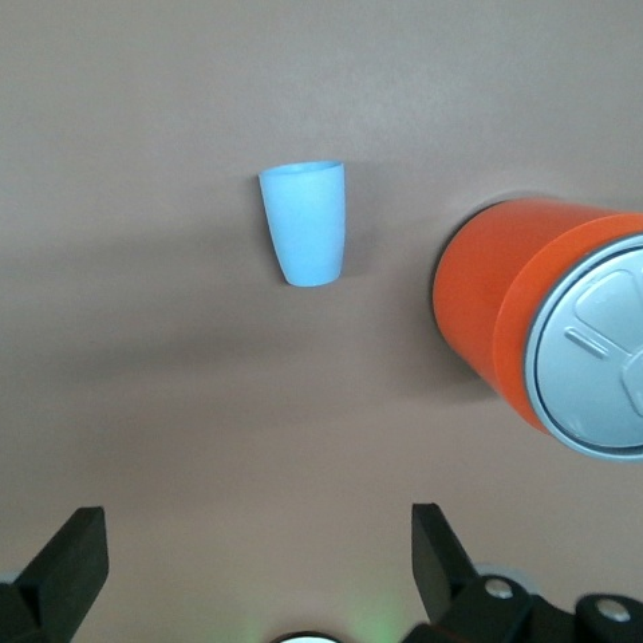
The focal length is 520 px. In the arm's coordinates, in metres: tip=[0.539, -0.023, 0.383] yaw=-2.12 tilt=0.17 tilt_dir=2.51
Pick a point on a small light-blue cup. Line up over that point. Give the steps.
Small light-blue cup: at (304, 193)
Where the gripper would land: (284, 277)
Gap right in the image ≈ 0.020 m
Gap up in the image ≈ 0.086 m
Image right, in the arm's axes = (cos(yaw), sin(yaw)) = (cos(-2.12), sin(-2.12)) = (-0.522, -0.853)
Image up, in the arm's axes = (-sin(yaw), cos(yaw)) = (0.853, -0.522)
Move = gap right * image right + gap up * image up = 0.020 * (-0.522, -0.853) + 0.086 * (0.853, -0.522) = (0.063, -0.062) m
New position = tip + move = (0.539, -0.023) + (0.063, -0.062) = (0.602, -0.085) m
Distance to move = sqrt(0.063^2 + (-0.062)^2) = 0.088 m
Already lined up (within 0.02 m)? 0.088 >= 0.02, so no
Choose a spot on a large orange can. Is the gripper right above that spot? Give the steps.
Large orange can: at (580, 307)
Where the gripper would land: (284, 277)
Gap right in the image ≈ 0.198 m
Gap up in the image ≈ 0.017 m (as if seen from straight overhead; perspective puts the point's pixel below the landing spot)
Image right, in the arm's axes = (cos(yaw), sin(yaw)) = (cos(-2.12), sin(-2.12)) = (-0.522, -0.853)
Image up, in the arm's axes = (-sin(yaw), cos(yaw)) = (0.853, -0.522)
Move = gap right * image right + gap up * image up = 0.198 * (-0.522, -0.853) + 0.017 * (0.853, -0.522) = (-0.089, -0.178) m
New position = tip + move = (0.539, -0.023) + (-0.089, -0.178) = (0.450, -0.201) m
Distance to move = sqrt((-0.089)^2 + (-0.178)^2) = 0.199 m
Lined up (within 0.02 m)? 0.199 >= 0.02, so no
